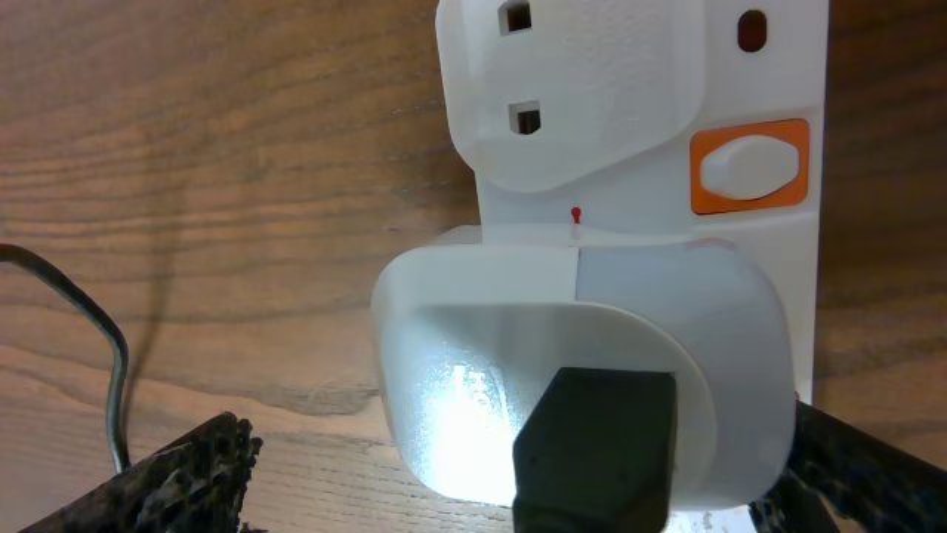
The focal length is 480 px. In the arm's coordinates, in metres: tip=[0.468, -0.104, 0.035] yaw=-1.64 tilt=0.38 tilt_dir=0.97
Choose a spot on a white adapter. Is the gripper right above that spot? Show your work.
White adapter: at (576, 348)
Going straight down, the gripper lands at: (467, 440)
Gap right in the picture ≈ 0.021 m
Gap up in the picture ≈ 0.029 m
Picture right, in the arm's axes = (cos(yaw), sin(yaw)) = (cos(-1.64), sin(-1.64)) = (-0.069, -0.998)
Picture up, in the arm's axes = (-sin(yaw), cos(yaw)) = (0.998, -0.069)
Move = gap right * picture right + gap up * picture up = 0.021 * (-0.069, -0.998) + 0.029 * (0.998, -0.069) = (0.027, -0.023) m
Goal = tip + move = (0.468, -0.104) + (0.027, -0.023) = (0.495, -0.127) m
Length of the move = sqrt(0.027^2 + (-0.023)^2) = 0.035 m
Lined up (within 0.02 m)? 0.035 >= 0.02, so no
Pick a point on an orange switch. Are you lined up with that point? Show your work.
Orange switch: at (750, 163)
Going straight down, the gripper lands at: (467, 440)
Gap right in the picture ≈ 0.046 m
Gap up in the picture ≈ 0.053 m
Picture right, in the arm's axes = (cos(yaw), sin(yaw)) = (cos(-1.64), sin(-1.64)) = (-0.069, -0.998)
Picture up, in the arm's axes = (-sin(yaw), cos(yaw)) = (0.998, -0.069)
Move = gap right * picture right + gap up * picture up = 0.046 * (-0.069, -0.998) + 0.053 * (0.998, -0.069) = (0.050, -0.050) m
Goal = tip + move = (0.468, -0.104) + (0.050, -0.050) = (0.518, -0.154) m
Length of the move = sqrt(0.050^2 + (-0.050)^2) = 0.071 m
Lined up (within 0.02 m)? 0.071 >= 0.02, so no
